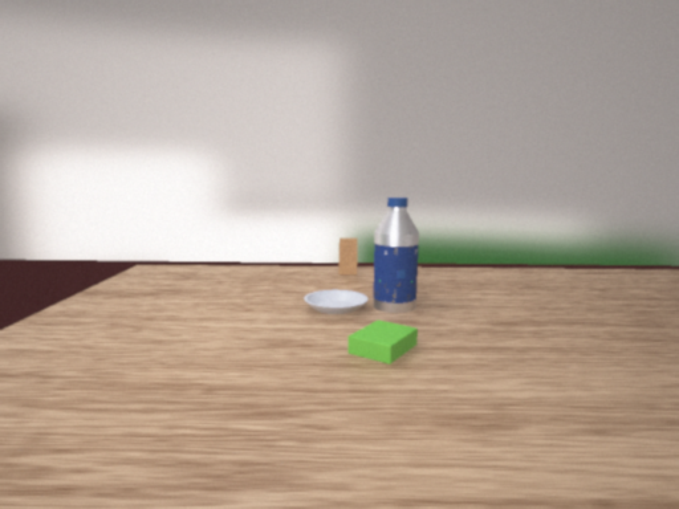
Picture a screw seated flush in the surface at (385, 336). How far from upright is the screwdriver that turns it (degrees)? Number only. 0
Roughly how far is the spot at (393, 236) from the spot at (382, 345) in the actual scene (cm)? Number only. 20.5
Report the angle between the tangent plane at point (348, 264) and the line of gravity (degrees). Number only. 0
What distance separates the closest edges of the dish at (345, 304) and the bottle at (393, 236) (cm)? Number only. 1.0
